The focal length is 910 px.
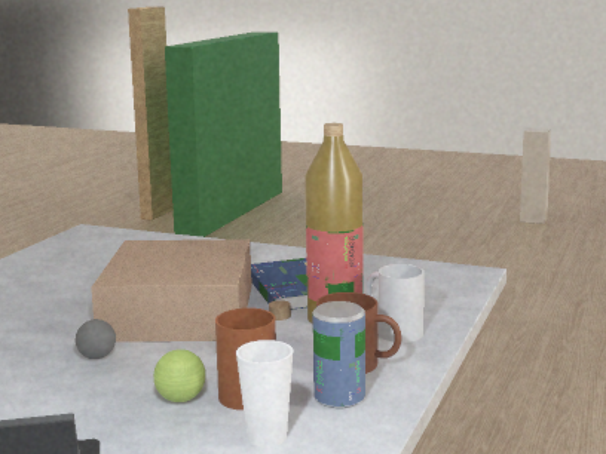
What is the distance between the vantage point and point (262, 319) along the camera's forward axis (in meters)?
1.200

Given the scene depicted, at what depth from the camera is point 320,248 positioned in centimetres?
138.4

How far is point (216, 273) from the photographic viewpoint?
1.399 m

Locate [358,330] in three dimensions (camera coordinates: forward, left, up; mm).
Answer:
(1138, -69, -128)

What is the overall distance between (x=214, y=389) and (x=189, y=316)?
0.173 m

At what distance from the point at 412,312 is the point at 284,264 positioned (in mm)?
359

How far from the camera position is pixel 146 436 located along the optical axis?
110.3 centimetres

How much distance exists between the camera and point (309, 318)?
1437 mm

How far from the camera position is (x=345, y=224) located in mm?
1369

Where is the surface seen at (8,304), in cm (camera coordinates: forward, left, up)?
(153.8, 49.2, -13.0)

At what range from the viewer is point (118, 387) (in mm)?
1230

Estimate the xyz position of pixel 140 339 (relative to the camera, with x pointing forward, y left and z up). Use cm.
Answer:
(137.5, 24.3, -16.8)

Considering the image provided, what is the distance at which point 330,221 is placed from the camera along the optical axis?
1.366 m

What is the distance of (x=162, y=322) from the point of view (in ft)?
4.486
